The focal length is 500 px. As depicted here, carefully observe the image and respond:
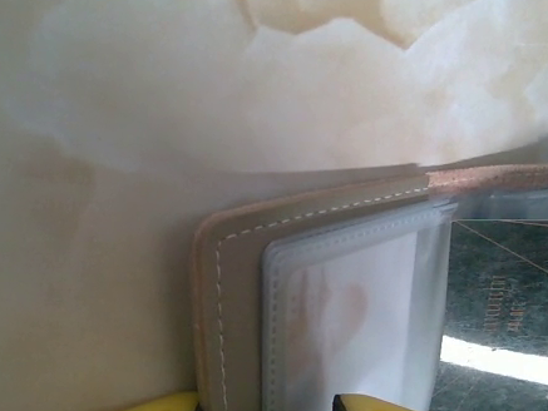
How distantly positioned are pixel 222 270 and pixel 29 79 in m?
0.04

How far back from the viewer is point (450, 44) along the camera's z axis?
105 mm

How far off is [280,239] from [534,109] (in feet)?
0.27

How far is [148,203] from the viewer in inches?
3.00

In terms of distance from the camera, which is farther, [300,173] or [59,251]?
[300,173]

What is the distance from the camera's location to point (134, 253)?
0.08 meters

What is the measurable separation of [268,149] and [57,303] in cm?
4.2

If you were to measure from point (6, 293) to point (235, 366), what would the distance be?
38 millimetres

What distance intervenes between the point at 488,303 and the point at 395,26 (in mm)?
66

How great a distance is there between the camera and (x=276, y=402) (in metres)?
0.09

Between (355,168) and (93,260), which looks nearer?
(93,260)

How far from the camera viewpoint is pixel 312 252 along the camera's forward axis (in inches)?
3.52

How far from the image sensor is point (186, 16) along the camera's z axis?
0.240 ft

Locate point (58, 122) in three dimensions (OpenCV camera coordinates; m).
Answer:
(-0.029, -0.011, 0.067)

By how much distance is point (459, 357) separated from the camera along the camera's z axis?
4.61 inches

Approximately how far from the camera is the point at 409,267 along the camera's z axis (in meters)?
0.10

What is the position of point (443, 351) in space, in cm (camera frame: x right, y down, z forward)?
(4.0, 3.5, 11.6)

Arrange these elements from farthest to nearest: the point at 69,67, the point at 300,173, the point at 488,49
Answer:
the point at 488,49 → the point at 300,173 → the point at 69,67

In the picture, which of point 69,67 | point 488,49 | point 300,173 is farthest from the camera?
point 488,49

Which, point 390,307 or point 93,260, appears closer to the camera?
point 93,260

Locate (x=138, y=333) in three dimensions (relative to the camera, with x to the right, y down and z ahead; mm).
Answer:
(-22, 21, 80)

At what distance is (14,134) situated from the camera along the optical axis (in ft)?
0.21

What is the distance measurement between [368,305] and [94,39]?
0.07 metres
